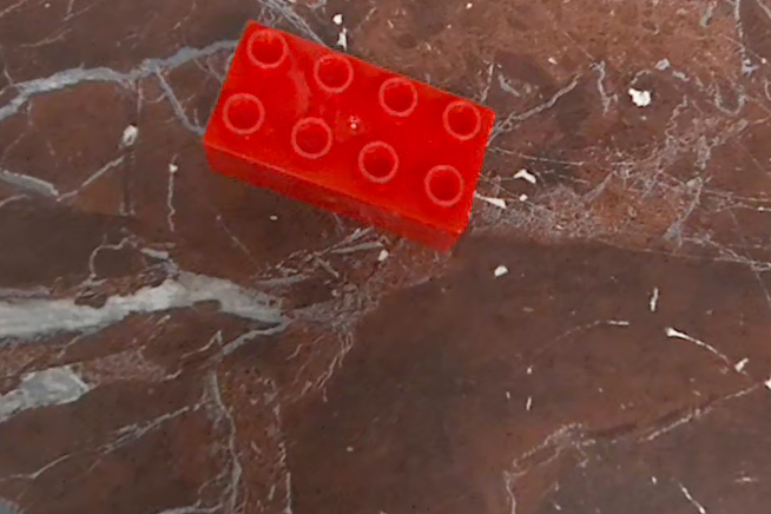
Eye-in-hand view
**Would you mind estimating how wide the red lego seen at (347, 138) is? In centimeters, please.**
3.4 cm

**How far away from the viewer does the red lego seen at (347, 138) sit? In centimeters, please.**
18.6 cm

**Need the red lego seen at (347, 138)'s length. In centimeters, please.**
6.1 cm

